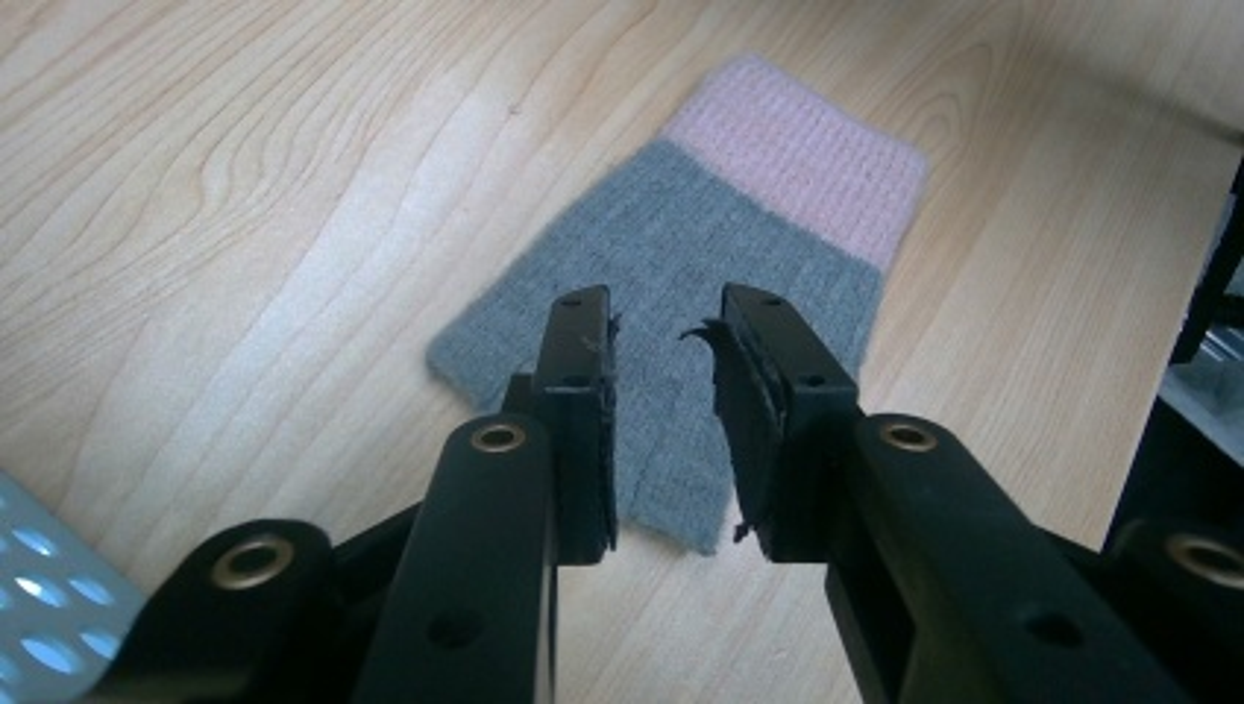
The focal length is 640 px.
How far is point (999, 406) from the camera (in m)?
0.21
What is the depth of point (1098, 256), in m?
0.24
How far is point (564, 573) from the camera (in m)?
0.17
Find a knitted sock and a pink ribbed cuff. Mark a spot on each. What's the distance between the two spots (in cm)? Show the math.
Knitted sock: pixel (767, 198), depth ≈ 21.4 cm
Pink ribbed cuff: pixel (811, 162), depth ≈ 22.5 cm
Difference in the image plane ≈ 2.4 cm
Depth difference = 22.5 − 21.4 = 1.1 cm
Straight-line distance = √(difference in the image plane² + depth difference²) = √(2.4² + 1.1²) = 2.6 cm
